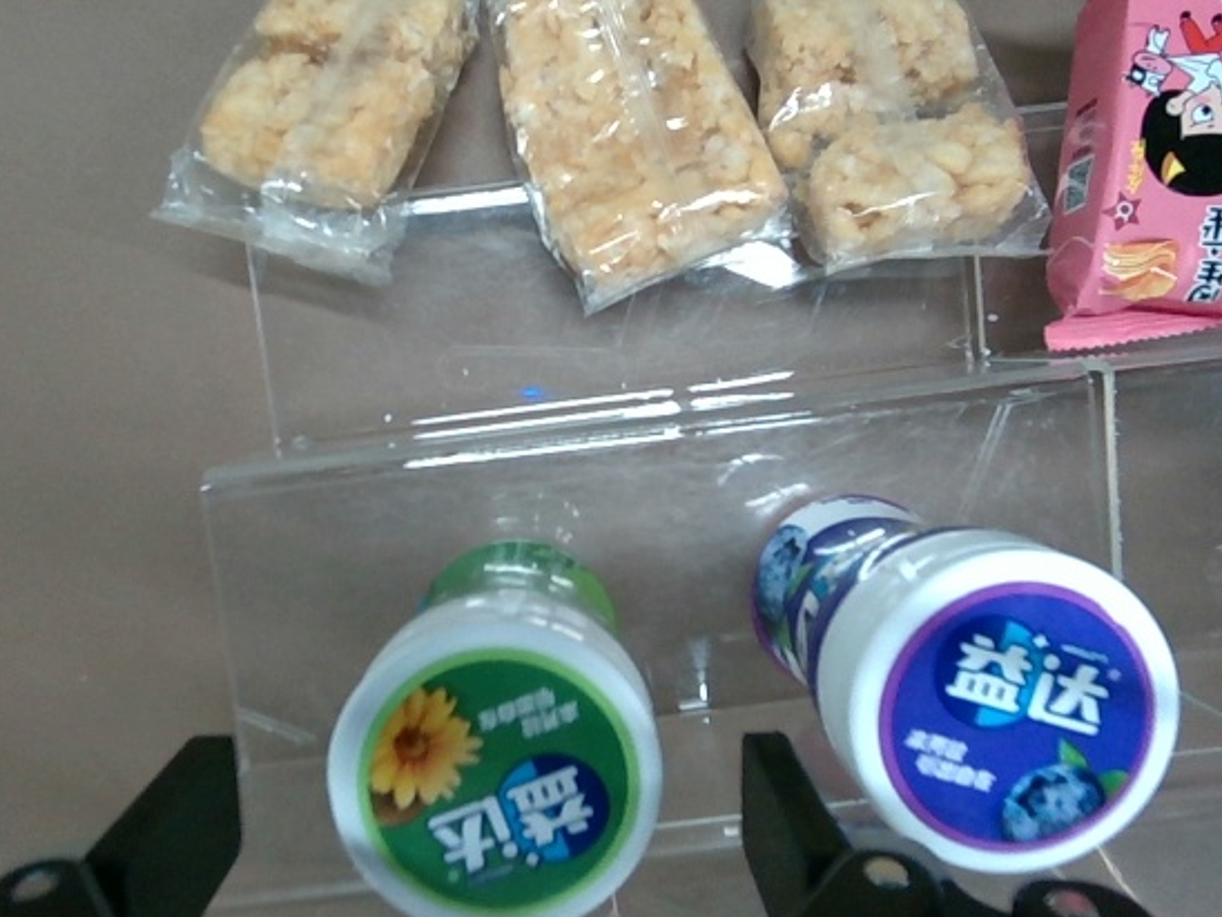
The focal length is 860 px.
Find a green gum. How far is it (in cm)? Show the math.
Pixel: (491, 761)
Edges: (381, 652), (641, 859)
Apparent span = √((641 - 381)² + (859 - 652)²) = 332 px
True span ≈ 5.5 cm
Depth = focal length · true span / apparent span = 860 · 5.5 / 332 = 14.2 cm
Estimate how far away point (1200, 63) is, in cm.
23.5
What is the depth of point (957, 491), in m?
0.226
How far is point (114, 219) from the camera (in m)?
0.303
